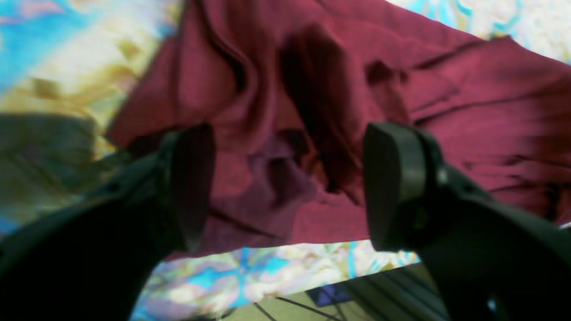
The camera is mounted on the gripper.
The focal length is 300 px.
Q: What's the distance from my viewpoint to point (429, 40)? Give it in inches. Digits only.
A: 7.6
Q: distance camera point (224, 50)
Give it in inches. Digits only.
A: 5.3
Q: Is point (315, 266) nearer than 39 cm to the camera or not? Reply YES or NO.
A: YES.
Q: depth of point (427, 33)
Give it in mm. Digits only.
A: 193
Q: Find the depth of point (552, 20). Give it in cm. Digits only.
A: 26.6
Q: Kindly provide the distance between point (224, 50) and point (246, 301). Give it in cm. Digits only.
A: 14.0
